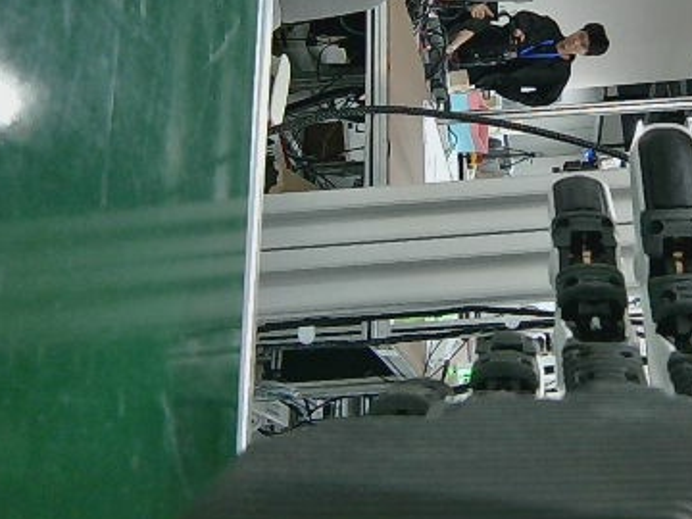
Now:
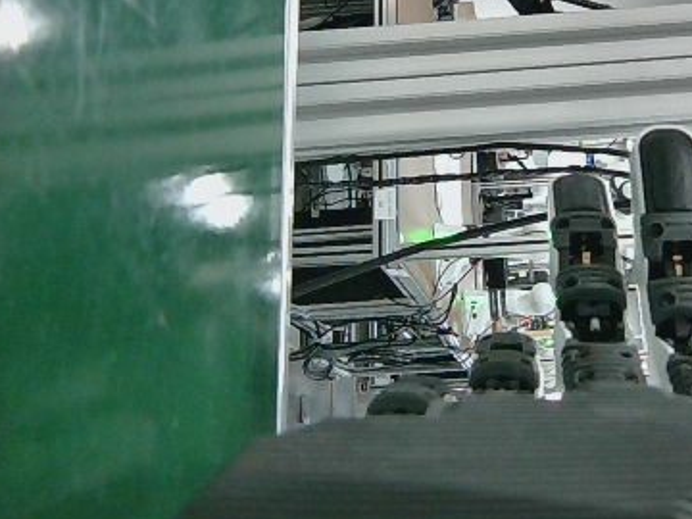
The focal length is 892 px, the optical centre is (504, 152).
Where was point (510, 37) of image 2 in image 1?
[482, 200]
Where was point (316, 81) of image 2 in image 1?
[282, 246]
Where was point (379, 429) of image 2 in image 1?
on the gripper
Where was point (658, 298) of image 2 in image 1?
on the gripper
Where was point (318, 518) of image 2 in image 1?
on the gripper
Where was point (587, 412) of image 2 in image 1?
on the gripper
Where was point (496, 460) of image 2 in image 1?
on the gripper
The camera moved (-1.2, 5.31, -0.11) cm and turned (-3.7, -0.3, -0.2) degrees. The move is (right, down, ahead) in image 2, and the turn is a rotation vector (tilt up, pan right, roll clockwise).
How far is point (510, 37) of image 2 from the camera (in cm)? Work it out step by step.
Same point in image 1: (482, 200)
Lens distortion: small
Corrected for the turn = (482, 200) rotated by (3.7, 0.3, 0.2) degrees = (487, 142)
Parallax in y = 142 - 37 = 105 px
Pixels from centre = 142 - 152 = -10 px
Depth = (focal length * move down - pixels from centre * move ahead) / parallax = (892 * 5.31 - (-10) * (-0.11)) / 105 = (4736.52 - 1.1) / 105 = 4735.42 / 105 = 45.1 cm
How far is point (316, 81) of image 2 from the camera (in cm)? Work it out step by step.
Same point in image 1: (282, 246)
Lens distortion: small
Corrected for the turn = (282, 246) rotated by (3.7, 0.3, 0.2) degrees = (288, 187)
Parallax in y = 187 - 81 = 106 px
Pixels from centre = 187 - 152 = 35 px
Depth = (focal length * move down - pixels from centre * move ahead) / parallax = (892 * 5.31 - 35 * (-0.11)) / 106 = (4736.52 - (-3.85)) / 106 = 4740.37 / 106 = 44.7 cm
